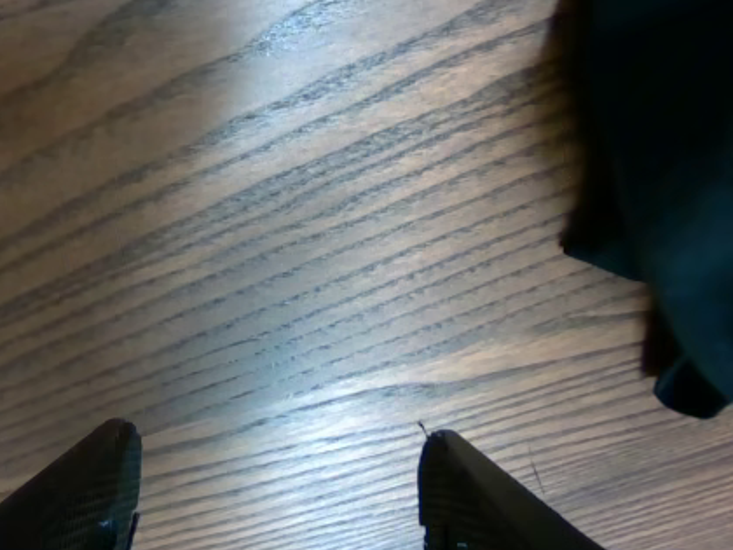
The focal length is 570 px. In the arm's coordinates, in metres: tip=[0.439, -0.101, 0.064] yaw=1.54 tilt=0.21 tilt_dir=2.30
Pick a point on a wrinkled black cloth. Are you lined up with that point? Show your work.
Wrinkled black cloth: at (707, 215)
Spot straight below the gripper: (243, 294)
Gap right in the picture ~ 0.114 m
Gap up in the picture ~ 0.027 m
Picture right, in the arm's axes = (cos(yaw), sin(yaw)) = (cos(1.54), sin(1.54)) = (0.031, 1.000)
Picture up, in the arm's axes = (-sin(yaw), cos(yaw)) = (-1.000, 0.031)
Move = gap right * picture right + gap up * picture up = 0.114 * (0.031, 1.000) + 0.027 * (-1.000, 0.031) = (-0.023, 0.115) m
New position = tip + move = (0.439, -0.101) + (-0.023, 0.115) = (0.416, 0.014) m
Distance to move = sqrt((-0.023)**2 + 0.115**2) = 0.117 m
Lined up (within 0.02 m)? 0.117 >= 0.02, so no
